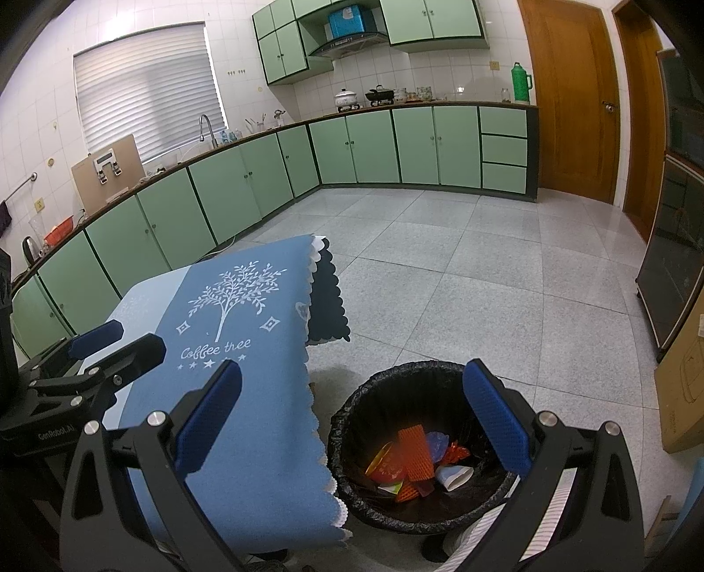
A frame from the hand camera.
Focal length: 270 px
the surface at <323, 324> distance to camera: 2.6 feet
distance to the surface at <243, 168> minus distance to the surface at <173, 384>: 5.3 feet
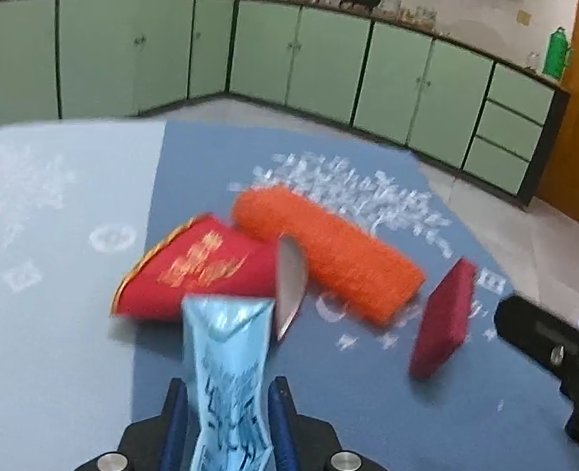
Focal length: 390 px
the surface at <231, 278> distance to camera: 0.6 feet
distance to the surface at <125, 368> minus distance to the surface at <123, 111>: -5.6 feet
